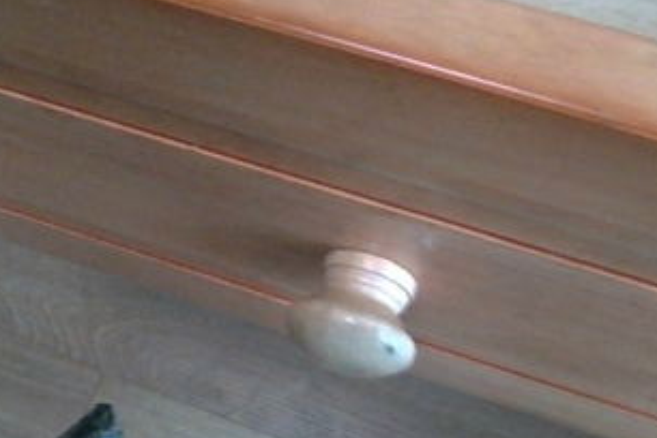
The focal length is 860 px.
[request] Would the NumPy slice img[:, img.shape[1] // 2:] include the part of the drawer @ column 512, row 308?
[reply] yes
[request] Would lifting the drawer @ column 512, row 308 straight up in the picture leave it on the left side of the image?
[reply] no
